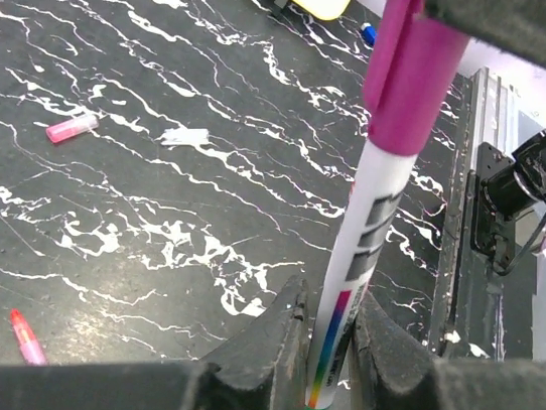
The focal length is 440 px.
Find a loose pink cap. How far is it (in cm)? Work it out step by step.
Location: (72, 128)
Opposite edges: (48, 137), (96, 118)
Size in pixels = √((96 - 48)² + (137 - 118)²) = 52 px
Real size ≈ 4.1 cm
Distance = focal length · real size / size in pixels = 440 · 4.1 / 52 = 34.7 cm
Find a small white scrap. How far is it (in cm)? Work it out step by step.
Location: (184, 137)
Opposite edges: (160, 136), (208, 136)
Size in pixels = 208 - 160 = 48 px
Real size ≈ 4.3 cm
Distance = focal length · real size / size in pixels = 440 · 4.3 / 48 = 39.4 cm
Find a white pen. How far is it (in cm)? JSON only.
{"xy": [369, 230], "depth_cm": 8.6}
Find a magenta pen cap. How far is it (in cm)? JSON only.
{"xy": [410, 79], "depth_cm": 6.5}
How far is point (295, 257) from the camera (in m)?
0.424
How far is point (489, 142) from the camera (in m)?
0.681
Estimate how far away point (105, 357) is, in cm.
31.1
